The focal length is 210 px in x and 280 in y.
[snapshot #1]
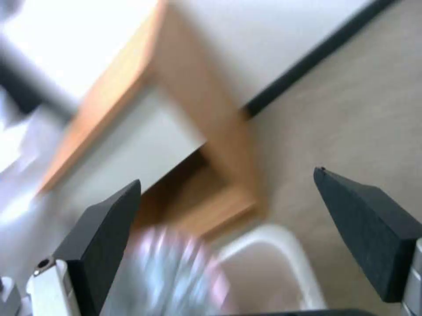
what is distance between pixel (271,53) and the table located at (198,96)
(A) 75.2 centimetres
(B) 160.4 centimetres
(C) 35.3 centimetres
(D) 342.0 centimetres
C
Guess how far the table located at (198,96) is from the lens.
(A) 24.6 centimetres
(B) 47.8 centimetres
B
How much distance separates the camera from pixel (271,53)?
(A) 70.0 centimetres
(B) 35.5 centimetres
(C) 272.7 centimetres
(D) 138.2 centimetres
A
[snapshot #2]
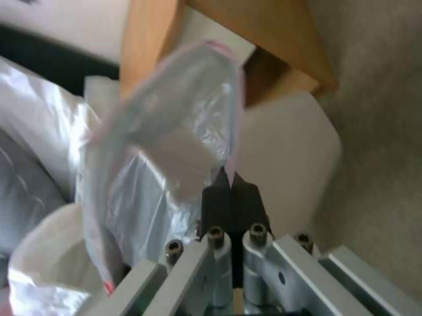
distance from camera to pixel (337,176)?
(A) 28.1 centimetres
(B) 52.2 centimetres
B
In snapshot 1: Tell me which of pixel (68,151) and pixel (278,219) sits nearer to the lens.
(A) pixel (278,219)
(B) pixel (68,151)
B
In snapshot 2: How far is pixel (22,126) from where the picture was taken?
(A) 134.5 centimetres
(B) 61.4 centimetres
B
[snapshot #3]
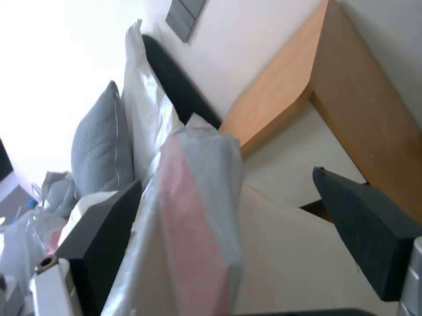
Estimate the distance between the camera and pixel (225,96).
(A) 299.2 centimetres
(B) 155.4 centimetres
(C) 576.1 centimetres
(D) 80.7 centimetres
D
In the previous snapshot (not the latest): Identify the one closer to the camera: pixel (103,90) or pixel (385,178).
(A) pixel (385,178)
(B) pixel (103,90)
A
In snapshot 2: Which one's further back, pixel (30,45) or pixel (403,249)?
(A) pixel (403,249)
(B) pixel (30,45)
B
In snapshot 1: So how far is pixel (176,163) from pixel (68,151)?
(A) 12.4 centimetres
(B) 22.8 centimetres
B
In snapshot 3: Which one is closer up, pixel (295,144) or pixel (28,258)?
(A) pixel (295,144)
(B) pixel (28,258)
A
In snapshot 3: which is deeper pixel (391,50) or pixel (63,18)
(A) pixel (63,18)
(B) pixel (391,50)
A
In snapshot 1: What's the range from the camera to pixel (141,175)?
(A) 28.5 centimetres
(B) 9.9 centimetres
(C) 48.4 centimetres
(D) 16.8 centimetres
C
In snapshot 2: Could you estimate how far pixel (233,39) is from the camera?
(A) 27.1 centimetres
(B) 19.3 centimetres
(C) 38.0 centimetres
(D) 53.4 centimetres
C
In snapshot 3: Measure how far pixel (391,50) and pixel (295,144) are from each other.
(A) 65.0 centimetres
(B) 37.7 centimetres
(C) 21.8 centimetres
B
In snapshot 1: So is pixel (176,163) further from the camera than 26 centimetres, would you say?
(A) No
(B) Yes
B
